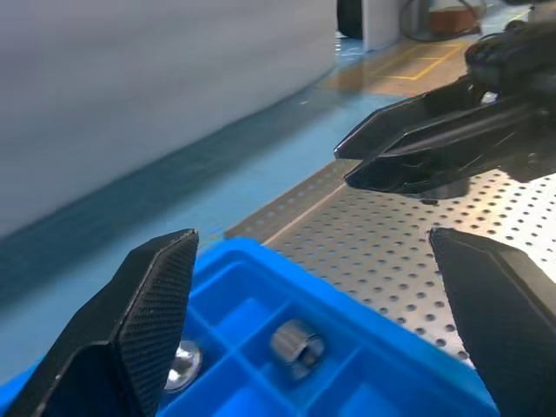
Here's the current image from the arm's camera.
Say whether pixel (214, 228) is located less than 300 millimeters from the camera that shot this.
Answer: no
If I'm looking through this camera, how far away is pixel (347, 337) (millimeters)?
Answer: 196 millimeters
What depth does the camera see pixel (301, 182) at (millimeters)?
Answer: 379 millimeters
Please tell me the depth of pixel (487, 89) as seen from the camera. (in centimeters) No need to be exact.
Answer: 15 centimeters
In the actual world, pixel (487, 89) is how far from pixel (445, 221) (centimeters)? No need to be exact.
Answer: 20 centimeters
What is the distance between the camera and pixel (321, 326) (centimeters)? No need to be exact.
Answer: 21 centimeters
